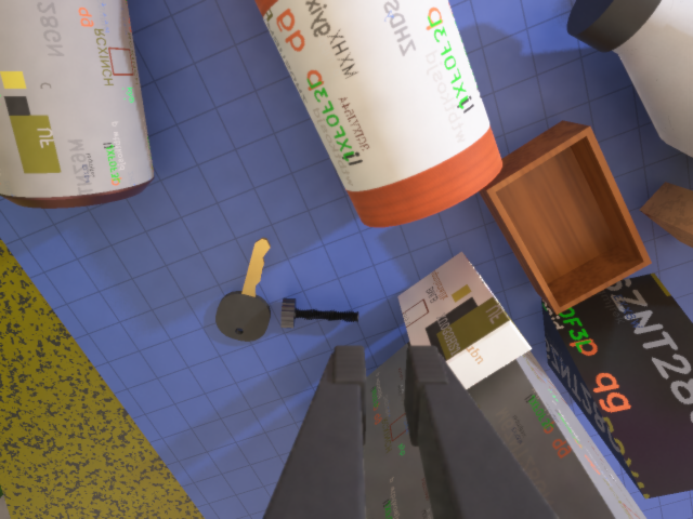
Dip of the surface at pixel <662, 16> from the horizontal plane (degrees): 11
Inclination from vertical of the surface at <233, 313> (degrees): 90
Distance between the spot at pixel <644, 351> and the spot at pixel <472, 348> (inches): 3.8
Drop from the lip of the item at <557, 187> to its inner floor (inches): 0.8
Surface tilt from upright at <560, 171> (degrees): 90
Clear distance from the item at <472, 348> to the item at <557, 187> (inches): 0.8
